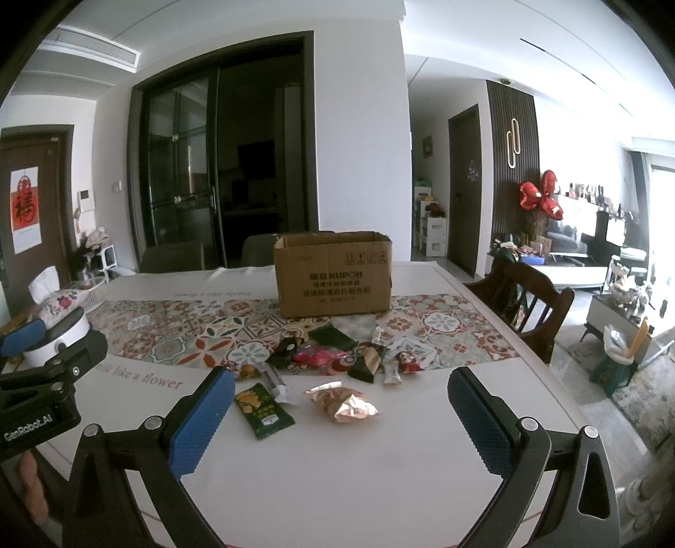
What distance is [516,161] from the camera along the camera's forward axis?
2.010 metres

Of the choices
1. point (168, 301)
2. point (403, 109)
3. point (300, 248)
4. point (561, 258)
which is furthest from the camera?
point (561, 258)

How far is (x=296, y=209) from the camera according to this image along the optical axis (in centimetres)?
173.2

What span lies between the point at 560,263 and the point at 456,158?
1.955 meters

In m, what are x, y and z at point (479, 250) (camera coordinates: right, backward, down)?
(1.584, -2.686, -0.458)

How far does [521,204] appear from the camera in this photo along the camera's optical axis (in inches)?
84.76

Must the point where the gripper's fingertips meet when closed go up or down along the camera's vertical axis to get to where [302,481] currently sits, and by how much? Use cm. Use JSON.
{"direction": "down", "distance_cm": 15.7}

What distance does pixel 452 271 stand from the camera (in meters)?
3.095

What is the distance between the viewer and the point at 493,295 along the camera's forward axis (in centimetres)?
77.7

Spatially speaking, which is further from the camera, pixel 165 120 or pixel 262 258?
pixel 165 120

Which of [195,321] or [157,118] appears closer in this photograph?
[195,321]

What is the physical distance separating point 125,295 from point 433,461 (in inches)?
39.96

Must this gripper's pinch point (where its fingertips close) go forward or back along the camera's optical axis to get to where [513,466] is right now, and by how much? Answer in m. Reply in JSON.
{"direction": "back", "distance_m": 0.080}

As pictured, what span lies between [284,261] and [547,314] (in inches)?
26.04

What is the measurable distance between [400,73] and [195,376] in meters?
1.888

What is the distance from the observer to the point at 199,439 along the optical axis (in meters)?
0.070

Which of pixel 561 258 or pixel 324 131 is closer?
pixel 324 131

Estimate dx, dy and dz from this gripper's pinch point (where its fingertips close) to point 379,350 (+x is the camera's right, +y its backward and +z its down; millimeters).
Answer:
(59, -275, 60)

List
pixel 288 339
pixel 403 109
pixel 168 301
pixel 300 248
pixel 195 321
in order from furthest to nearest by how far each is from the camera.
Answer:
pixel 403 109 → pixel 168 301 → pixel 195 321 → pixel 300 248 → pixel 288 339

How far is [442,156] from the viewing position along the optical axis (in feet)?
11.076

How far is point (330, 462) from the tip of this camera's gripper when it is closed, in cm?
17.9

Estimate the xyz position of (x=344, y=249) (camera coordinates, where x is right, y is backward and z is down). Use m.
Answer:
(0.006, -0.493, -0.077)

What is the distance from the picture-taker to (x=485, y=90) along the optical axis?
5.905 ft

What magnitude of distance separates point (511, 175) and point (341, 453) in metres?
2.914

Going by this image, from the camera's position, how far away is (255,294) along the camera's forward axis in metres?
0.679

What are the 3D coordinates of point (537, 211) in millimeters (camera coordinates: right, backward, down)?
(2066, -2079, -833)

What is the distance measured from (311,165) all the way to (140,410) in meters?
1.537
